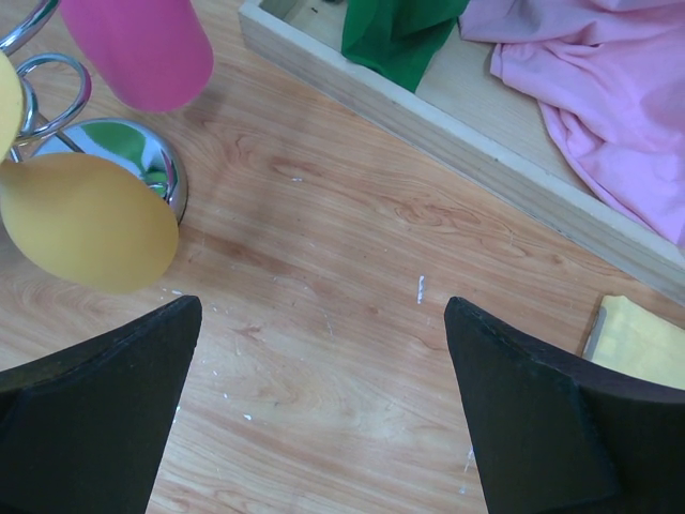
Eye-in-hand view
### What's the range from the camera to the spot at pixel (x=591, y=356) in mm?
357 millimetres

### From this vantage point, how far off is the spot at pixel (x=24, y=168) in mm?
200 millimetres

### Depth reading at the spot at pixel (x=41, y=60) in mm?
278 millimetres

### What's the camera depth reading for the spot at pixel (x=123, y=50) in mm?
253 millimetres

